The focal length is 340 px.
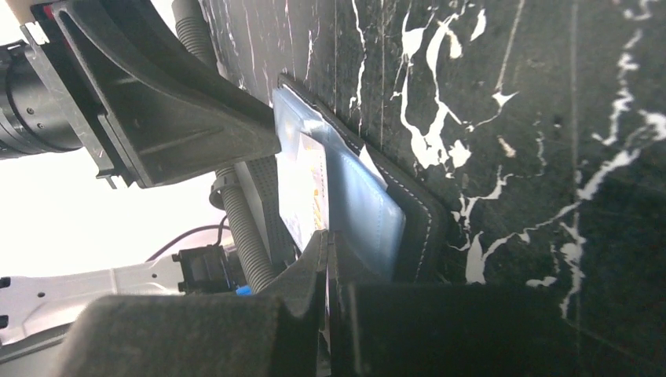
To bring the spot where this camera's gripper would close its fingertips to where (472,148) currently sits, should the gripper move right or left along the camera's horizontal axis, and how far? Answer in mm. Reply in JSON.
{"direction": "right", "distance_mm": 36}

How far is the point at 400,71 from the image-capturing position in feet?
0.337

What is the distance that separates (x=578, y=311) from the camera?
69 mm

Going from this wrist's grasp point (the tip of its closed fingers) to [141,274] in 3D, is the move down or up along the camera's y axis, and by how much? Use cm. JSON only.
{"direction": "down", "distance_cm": 9.6}

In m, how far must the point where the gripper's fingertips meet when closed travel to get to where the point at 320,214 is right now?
0.017

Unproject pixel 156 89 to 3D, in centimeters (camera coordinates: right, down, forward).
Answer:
(-9.3, -5.4, 17.7)

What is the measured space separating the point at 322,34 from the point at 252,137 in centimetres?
8.2

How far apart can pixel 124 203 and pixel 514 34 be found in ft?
2.746

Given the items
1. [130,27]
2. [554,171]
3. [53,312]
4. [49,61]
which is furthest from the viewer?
[53,312]

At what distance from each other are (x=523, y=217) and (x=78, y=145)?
0.247m

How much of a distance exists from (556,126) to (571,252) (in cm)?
2.5

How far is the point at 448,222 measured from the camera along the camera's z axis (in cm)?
10.2

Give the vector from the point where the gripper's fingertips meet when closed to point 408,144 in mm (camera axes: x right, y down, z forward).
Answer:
(26, -34, -39)

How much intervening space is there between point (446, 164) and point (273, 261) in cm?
29.2

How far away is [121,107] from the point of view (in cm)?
18.1

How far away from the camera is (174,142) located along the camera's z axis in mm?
196

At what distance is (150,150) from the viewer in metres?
0.194

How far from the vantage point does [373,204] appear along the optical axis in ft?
0.393

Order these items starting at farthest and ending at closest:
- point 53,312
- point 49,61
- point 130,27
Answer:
point 53,312
point 130,27
point 49,61

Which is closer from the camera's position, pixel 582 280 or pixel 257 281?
pixel 582 280

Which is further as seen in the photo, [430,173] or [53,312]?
[53,312]

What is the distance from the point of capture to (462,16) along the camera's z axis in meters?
0.076

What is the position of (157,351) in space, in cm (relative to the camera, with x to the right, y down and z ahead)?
(-1.6, 1.4, 3.0)

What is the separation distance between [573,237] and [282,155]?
0.557ft

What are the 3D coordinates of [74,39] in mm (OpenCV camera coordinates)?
(-123, -72, 160)

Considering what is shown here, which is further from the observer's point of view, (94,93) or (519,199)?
(94,93)

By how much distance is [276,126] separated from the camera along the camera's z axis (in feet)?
0.696
